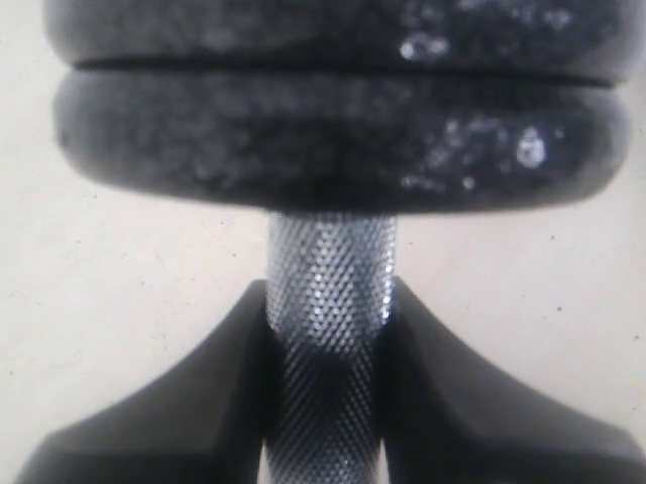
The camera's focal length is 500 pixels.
- estimated depth of pixel (438, 418) (centimetres): 7.1
- real distance pixel (516, 223) to pixel (213, 412) (centimetres): 18.1
- d(pixel (85, 249), pixel (174, 19)) (centimetres): 21.1
- camera range to pixel (516, 223) (centimetres): 21.7
- extra camera distance pixel (192, 246) compared to pixel (213, 412) (centimetres): 17.2
